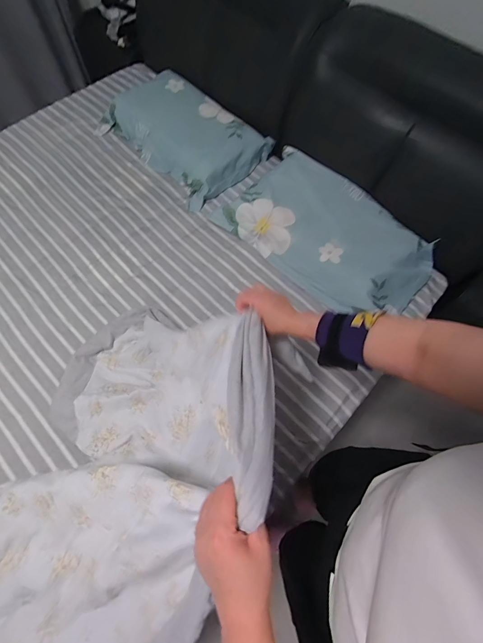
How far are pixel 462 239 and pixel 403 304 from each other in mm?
305

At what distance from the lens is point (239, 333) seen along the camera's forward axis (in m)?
0.53

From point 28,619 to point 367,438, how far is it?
4.341 ft

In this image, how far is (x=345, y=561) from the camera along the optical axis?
0.37 m

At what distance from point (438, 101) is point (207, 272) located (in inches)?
34.15

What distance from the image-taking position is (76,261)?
1124 millimetres

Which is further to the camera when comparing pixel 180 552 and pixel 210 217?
pixel 210 217

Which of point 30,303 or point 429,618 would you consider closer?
point 429,618

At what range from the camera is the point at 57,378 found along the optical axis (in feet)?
3.10

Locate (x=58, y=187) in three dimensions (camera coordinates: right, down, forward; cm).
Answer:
(-73.7, -53.9, 126.4)

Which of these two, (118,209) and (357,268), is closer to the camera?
(357,268)

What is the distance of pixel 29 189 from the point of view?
1252 millimetres

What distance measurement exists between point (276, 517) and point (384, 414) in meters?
0.71

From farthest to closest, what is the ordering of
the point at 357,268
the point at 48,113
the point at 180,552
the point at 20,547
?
the point at 48,113 → the point at 357,268 → the point at 20,547 → the point at 180,552

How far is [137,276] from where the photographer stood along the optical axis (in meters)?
1.10

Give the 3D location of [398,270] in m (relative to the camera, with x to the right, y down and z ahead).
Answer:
(0.513, -0.167, 1.026)

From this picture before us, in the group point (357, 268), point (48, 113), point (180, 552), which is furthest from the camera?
point (48, 113)

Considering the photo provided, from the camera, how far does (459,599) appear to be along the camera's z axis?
20.6cm

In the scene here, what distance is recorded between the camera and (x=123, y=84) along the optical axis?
5.029ft

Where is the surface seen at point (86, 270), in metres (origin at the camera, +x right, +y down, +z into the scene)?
(-0.547, -0.181, 1.113)

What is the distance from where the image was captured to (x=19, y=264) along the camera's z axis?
3.619 feet

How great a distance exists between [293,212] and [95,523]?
103.6 cm

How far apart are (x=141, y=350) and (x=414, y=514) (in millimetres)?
818
